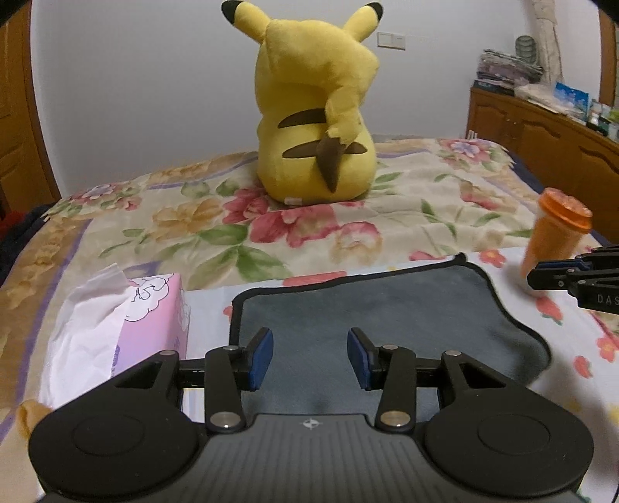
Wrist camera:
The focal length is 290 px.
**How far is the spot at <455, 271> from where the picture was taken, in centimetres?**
33.7 cm

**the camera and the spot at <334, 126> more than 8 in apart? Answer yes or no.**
yes

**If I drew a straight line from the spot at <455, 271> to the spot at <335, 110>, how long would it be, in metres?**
0.303 m

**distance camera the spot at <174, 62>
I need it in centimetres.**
100.7 cm

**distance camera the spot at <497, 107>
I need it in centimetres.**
122.8 cm

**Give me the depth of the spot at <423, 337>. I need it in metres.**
0.257 m

